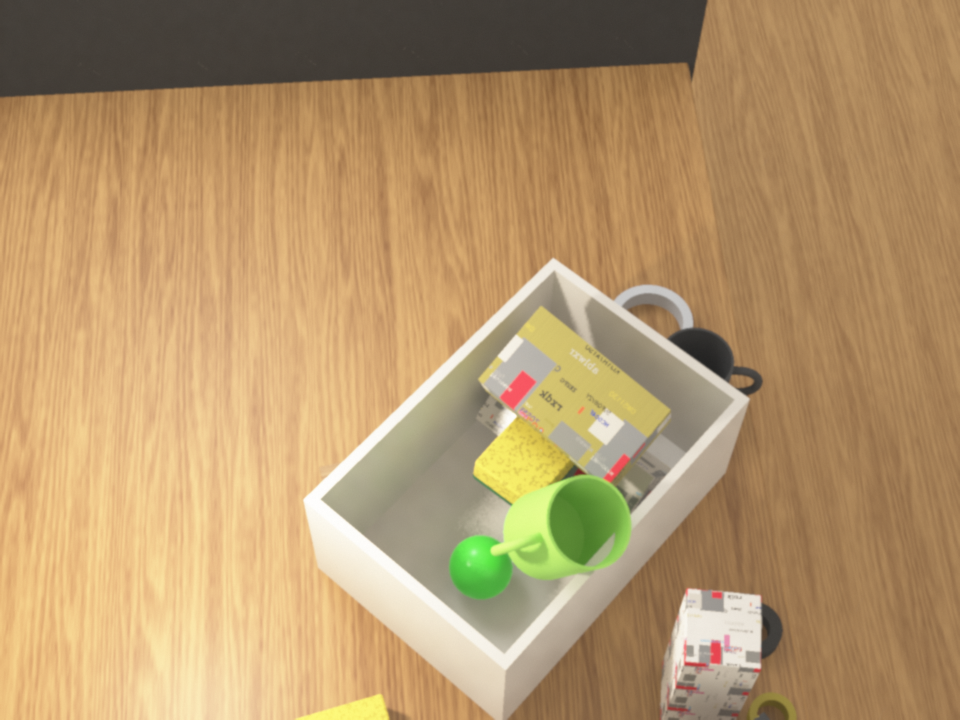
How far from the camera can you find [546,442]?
1.570 meters

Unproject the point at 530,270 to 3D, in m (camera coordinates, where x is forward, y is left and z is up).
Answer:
(1.839, -0.060, 0.107)

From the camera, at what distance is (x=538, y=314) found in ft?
5.095

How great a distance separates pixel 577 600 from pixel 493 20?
2.577 ft

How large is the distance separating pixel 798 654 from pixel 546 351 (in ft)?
3.850

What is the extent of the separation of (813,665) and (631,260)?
968mm

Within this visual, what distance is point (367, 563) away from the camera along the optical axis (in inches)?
58.80

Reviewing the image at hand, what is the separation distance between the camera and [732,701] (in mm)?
1459

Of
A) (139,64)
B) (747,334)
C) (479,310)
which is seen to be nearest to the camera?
(479,310)

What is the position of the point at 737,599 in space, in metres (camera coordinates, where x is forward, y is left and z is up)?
(1.409, -0.236, -0.220)

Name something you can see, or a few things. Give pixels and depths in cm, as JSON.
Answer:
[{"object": "box", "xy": [711, 656], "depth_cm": 138.1}]

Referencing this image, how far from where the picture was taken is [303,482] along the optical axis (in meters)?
1.695

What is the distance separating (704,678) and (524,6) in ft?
2.906

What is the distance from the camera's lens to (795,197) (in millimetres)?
2974

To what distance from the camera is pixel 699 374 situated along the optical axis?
1.573 m

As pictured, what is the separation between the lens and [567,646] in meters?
1.584

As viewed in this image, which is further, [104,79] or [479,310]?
[104,79]

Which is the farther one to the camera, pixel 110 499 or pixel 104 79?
pixel 104 79
